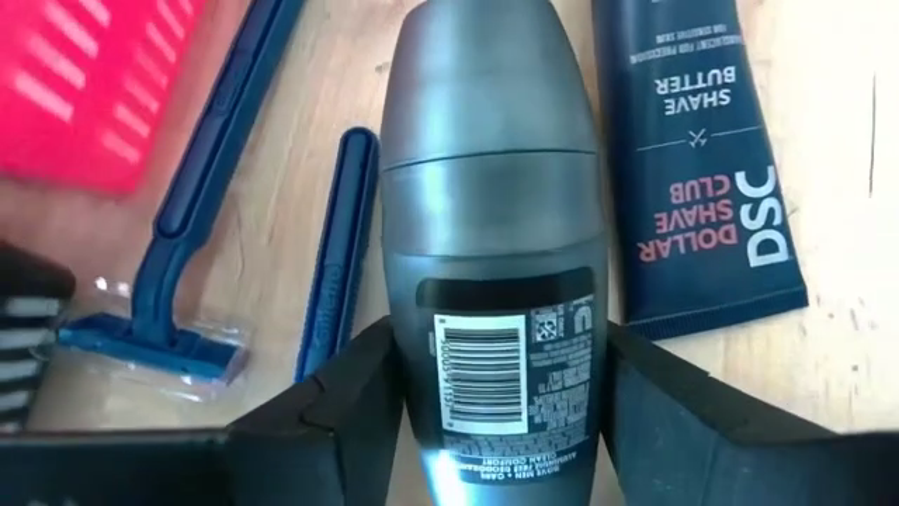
Which direction, as seen by the camera, would carry the grey roll-on bottle at [495, 224] away from the dark shave-butter tube rather than toward it: left or right? -> Left.
Would the dark shave-butter tube sit on the right once the photo is rotated through 180 degrees? -> No.
